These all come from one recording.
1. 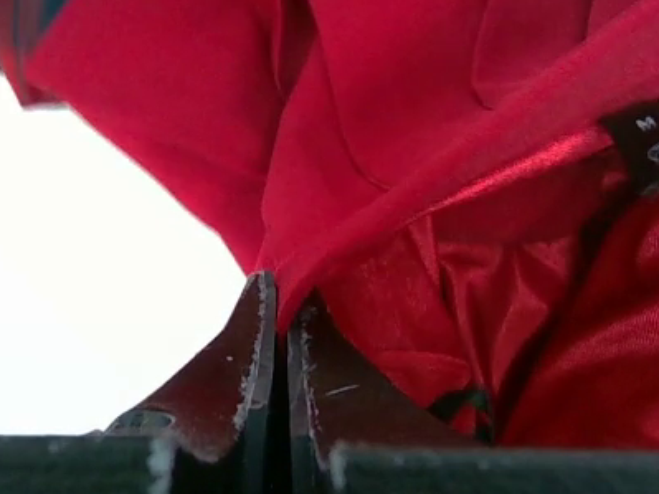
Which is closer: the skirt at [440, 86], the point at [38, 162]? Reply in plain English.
The skirt at [440, 86] is nearer.
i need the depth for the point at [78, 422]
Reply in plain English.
It's roughly 0.275m from the lens.
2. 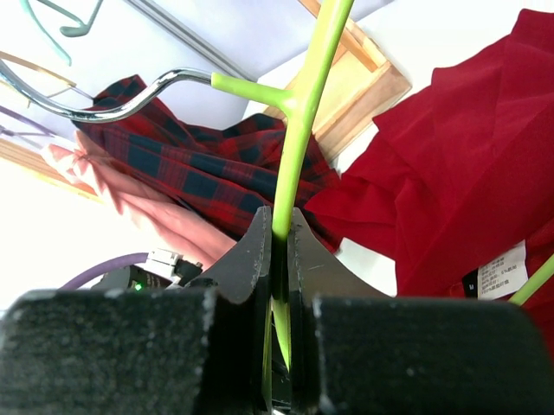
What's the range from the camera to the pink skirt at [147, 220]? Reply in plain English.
0.459m from the camera.
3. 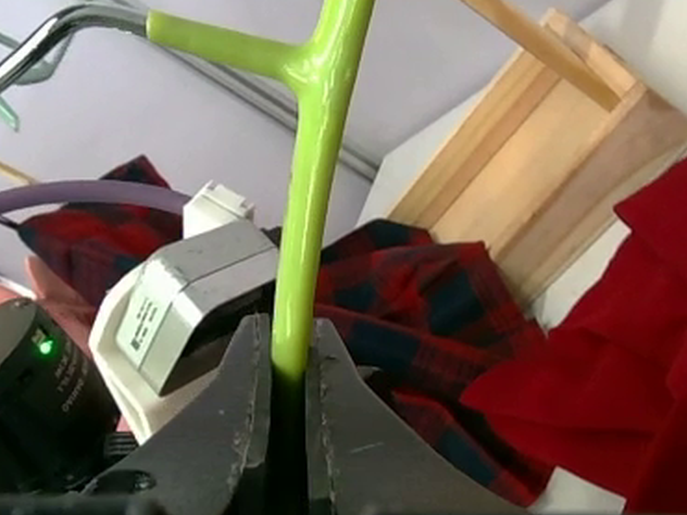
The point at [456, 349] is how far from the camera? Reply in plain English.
Its depth is about 0.465m.
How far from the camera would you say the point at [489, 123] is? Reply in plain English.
It's 0.653m away.
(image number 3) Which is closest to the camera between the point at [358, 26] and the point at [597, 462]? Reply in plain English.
The point at [358, 26] sits closer.
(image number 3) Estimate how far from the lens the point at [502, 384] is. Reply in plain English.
I'd say 0.419m.
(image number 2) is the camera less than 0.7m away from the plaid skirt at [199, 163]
Yes.
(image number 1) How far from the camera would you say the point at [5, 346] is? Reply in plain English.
It's about 0.279m away.
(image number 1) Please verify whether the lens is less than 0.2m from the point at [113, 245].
No.
